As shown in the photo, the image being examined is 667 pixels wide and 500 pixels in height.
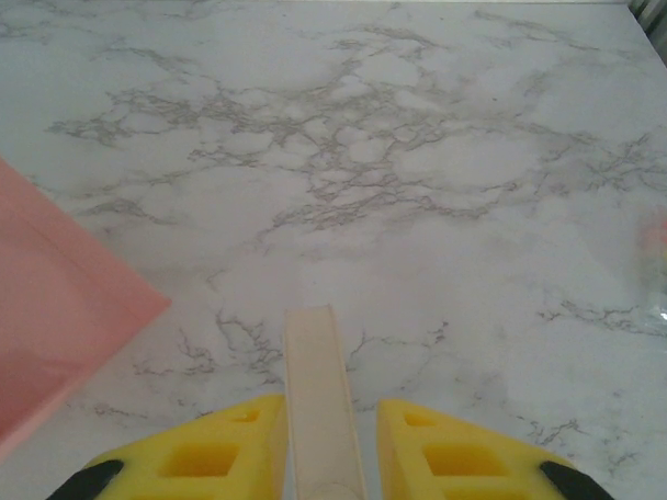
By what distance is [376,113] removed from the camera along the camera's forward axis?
36.6 cm

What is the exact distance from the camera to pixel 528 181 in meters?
0.340

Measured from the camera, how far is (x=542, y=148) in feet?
1.173

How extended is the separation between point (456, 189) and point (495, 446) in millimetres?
284

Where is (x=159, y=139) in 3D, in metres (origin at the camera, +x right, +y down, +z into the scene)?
(-0.137, -0.087, 0.338)

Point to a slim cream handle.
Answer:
(314,359)

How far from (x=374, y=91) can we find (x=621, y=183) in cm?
21.5

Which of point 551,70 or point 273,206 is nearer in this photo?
point 273,206

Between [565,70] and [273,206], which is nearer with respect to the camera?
[273,206]

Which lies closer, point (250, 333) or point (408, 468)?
point (408, 468)

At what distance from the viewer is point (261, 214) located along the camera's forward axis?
12.26 inches

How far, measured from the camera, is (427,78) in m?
0.390

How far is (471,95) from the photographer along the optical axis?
382 mm

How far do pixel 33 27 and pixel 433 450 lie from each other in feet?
1.627

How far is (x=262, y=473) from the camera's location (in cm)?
6.6

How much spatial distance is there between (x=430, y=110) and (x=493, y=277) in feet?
0.523

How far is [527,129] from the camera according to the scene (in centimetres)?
36.7

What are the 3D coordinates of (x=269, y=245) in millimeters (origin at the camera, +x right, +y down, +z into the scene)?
(-45, -3, 300)
